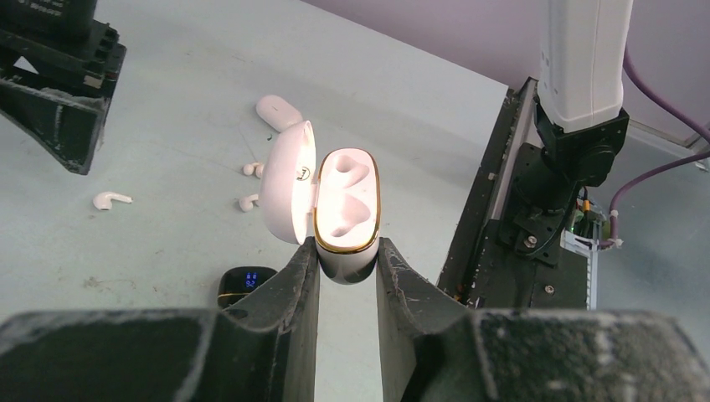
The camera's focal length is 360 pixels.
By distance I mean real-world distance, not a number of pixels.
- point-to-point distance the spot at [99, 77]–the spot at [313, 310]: 10 in
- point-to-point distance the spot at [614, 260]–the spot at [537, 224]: 4 in
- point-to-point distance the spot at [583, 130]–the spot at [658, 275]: 9 in
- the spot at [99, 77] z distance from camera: 10 in
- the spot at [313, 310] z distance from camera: 4 in
